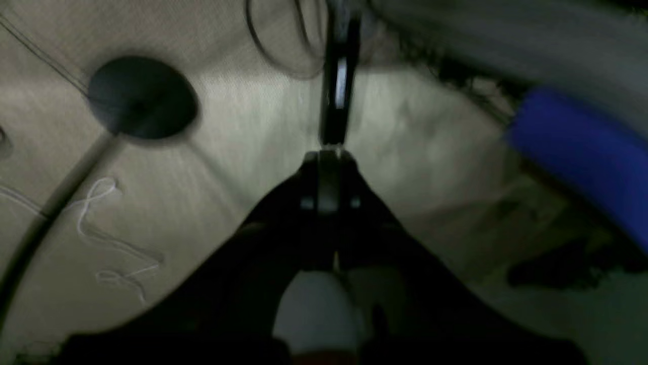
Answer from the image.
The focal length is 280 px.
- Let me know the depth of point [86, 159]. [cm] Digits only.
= 20.4
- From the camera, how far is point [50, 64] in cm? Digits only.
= 16.5
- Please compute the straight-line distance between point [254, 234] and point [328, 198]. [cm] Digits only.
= 2.9
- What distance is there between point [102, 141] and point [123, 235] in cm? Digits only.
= 9.8
